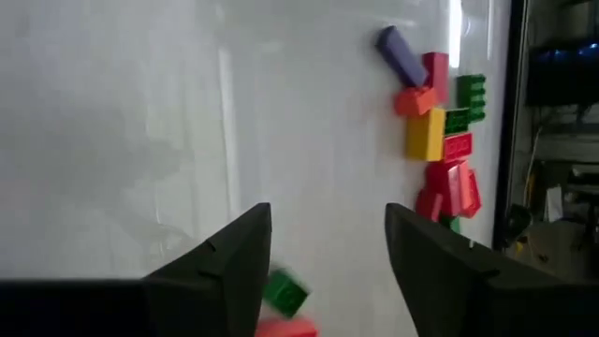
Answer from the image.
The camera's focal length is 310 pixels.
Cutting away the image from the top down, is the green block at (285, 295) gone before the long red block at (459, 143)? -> no
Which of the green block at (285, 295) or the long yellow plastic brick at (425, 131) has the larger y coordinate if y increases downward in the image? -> the green block
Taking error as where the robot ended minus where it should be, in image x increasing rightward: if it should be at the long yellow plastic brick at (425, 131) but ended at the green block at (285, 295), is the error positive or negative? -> negative
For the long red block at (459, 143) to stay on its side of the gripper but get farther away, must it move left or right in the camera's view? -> right
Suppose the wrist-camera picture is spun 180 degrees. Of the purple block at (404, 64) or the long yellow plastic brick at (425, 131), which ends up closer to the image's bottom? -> the purple block
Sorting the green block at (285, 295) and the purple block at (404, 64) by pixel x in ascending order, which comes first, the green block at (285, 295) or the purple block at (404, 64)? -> the green block
